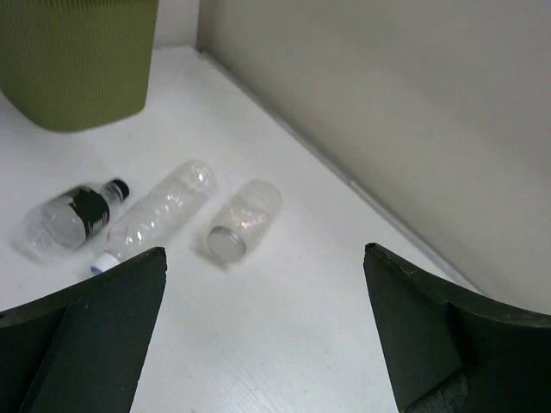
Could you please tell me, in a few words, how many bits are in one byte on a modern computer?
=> Eight bits
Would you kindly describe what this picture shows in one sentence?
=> Three clear bottles lie on a white surface near a green ribbed container, with two dark gripper fingers at the lower edge of the view.
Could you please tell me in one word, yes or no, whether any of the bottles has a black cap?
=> Yes
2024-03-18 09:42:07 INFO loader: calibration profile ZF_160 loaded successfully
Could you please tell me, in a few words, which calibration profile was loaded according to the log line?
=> ZF_160
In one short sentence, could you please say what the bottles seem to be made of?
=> The bottles seem to be made of clear plastic.
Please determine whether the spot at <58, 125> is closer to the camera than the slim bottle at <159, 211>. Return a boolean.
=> False
